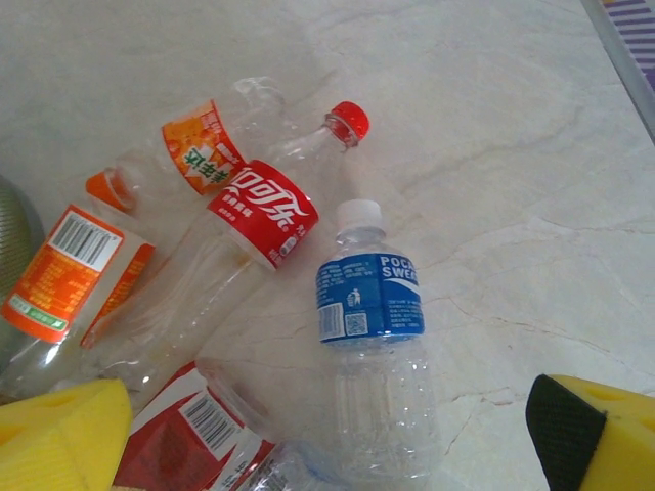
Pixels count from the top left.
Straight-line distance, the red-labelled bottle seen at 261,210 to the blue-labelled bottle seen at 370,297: 0.084 m.
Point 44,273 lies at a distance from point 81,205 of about 0.048 m.
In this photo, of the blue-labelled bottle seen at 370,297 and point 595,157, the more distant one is point 595,157.
